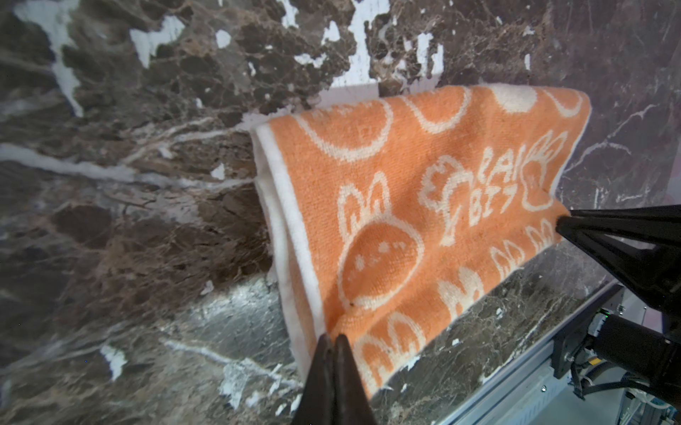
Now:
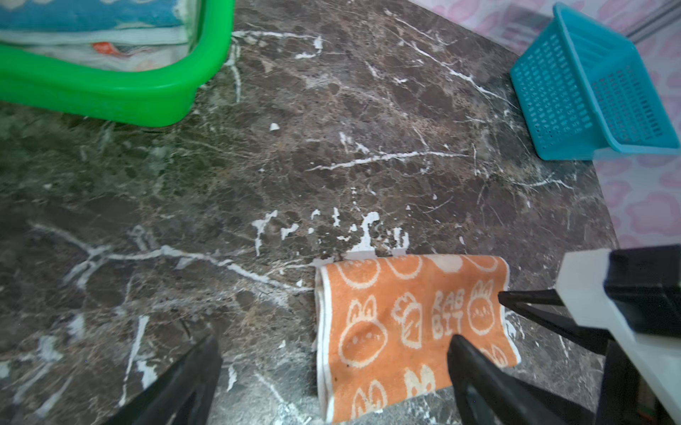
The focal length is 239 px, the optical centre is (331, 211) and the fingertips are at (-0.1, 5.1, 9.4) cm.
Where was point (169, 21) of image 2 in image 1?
out of view
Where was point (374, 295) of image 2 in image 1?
[384, 172]
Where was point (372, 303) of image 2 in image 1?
[382, 187]
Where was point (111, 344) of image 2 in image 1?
out of view
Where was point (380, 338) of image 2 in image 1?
[407, 246]
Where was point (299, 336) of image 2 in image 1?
[239, 269]
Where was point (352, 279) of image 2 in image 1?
[336, 143]
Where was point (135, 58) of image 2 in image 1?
out of view
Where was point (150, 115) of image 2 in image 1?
out of view
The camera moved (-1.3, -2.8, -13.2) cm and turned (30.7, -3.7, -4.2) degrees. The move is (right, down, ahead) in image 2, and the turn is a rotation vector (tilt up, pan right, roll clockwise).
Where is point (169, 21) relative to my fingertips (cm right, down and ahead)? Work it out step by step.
Match in image 1: out of view, so can't triangulate
Estimated depth ≈ 19.3 cm
Right of the camera ≈ -13.1 cm
Down from the camera ≈ -14.4 cm
From the fingertips = (right, down, depth) - fingertips = (-13.1, -14.4, 19.3) - (-0.1, 5.1, 9.4) = (-13.0, -19.5, 9.9) cm
Is that point where the fingertips would close? no
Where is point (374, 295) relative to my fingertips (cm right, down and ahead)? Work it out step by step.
Match in image 1: (384, 172)
Lens distortion: small, but non-square pixels can throw off triangulation
Estimated depth ≈ 24.8 cm
Right of the camera ≈ 4.5 cm
Down from the camera ≈ 8.2 cm
From the fingertips = (right, down, depth) - fingertips = (4.5, 8.2, 24.8) - (-0.1, 5.1, 9.4) = (4.6, 3.1, 15.4) cm
Is that point where the fingertips would close? no
